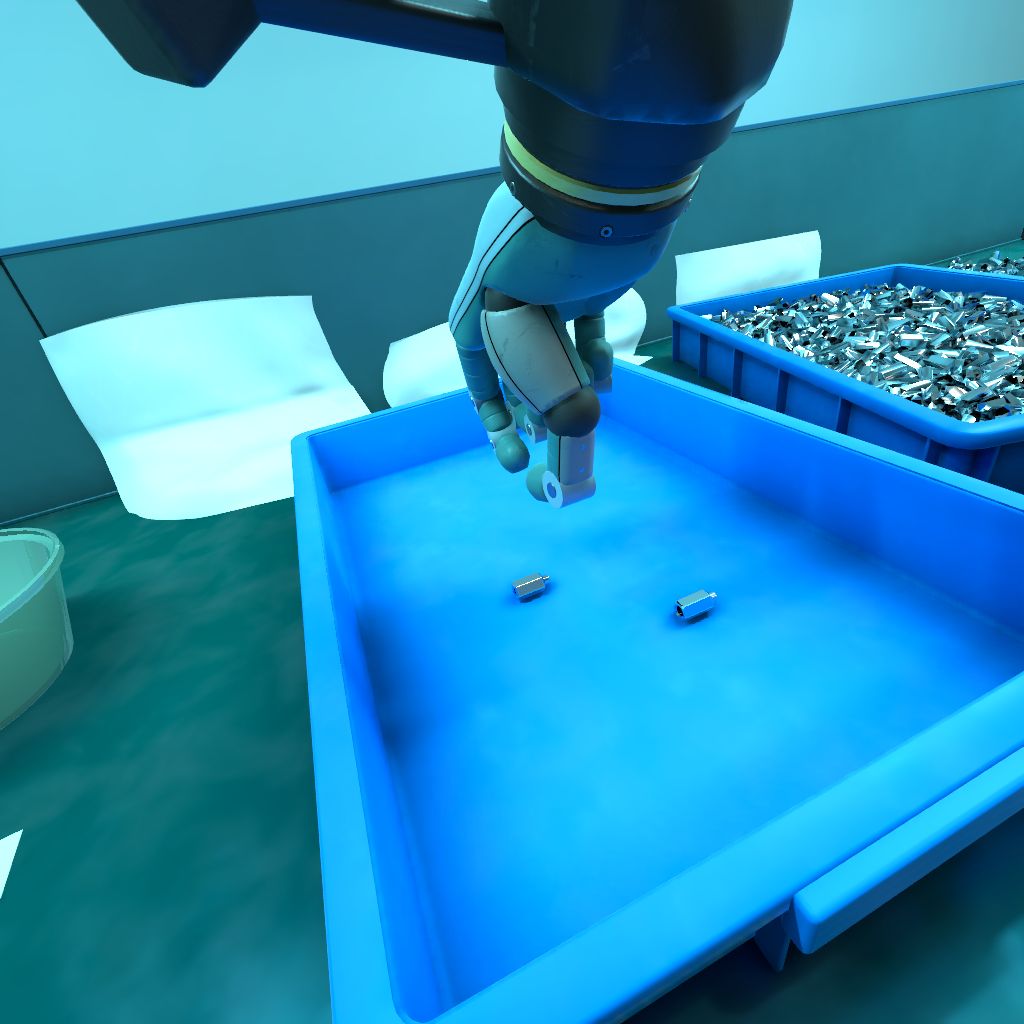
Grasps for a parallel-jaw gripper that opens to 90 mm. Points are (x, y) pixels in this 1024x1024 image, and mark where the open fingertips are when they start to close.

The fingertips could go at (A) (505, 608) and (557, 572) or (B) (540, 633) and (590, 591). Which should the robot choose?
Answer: A

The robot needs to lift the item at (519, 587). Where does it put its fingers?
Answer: [[504, 568], [564, 615]]

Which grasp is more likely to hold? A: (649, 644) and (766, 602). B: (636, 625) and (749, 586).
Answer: B

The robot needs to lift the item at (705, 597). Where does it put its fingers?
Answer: [[678, 591], [717, 629]]

